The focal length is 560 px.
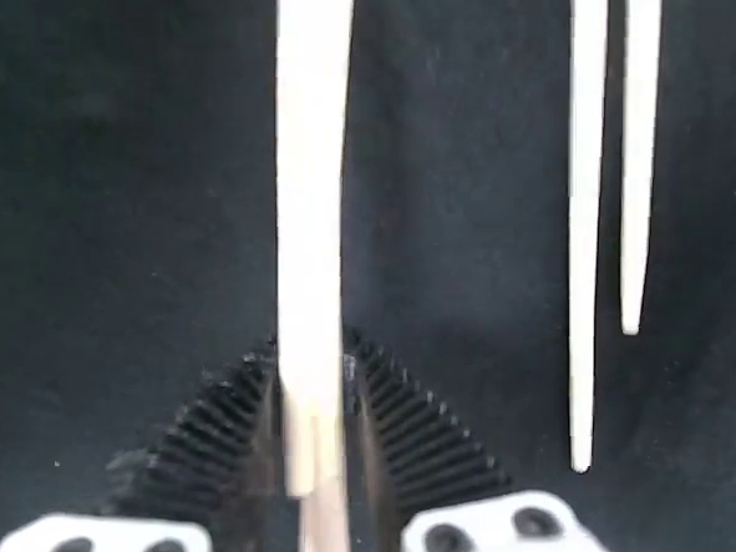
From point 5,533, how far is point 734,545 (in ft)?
0.75

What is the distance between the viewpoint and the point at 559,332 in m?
0.16

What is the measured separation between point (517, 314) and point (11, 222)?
128mm

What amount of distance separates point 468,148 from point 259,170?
0.164ft

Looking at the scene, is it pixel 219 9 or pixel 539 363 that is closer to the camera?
pixel 219 9

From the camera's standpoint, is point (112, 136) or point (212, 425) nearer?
point (212, 425)

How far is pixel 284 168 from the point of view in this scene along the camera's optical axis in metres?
0.12

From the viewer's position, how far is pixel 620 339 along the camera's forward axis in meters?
0.16

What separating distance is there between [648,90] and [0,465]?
193mm

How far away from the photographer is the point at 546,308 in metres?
0.15

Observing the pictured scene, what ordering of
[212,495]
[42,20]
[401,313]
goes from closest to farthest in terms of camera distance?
[212,495] < [42,20] < [401,313]

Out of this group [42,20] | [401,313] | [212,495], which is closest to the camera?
[212,495]

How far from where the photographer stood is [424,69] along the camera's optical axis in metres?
0.13

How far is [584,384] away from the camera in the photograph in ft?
0.53

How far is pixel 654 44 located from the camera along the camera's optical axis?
0.13 m

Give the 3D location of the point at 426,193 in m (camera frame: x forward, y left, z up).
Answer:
(0.138, -0.014, 0.020)

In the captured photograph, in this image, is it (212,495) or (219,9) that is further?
(219,9)

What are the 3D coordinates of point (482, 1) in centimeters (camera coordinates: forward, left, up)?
(12.5, -2.5, 6.0)

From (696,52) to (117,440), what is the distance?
17.6 centimetres

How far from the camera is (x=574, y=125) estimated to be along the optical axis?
0.441 ft

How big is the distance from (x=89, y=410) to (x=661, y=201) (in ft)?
0.52

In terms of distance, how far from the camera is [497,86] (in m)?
0.13

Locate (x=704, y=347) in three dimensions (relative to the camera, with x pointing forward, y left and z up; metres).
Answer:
(0.161, -0.094, -0.020)
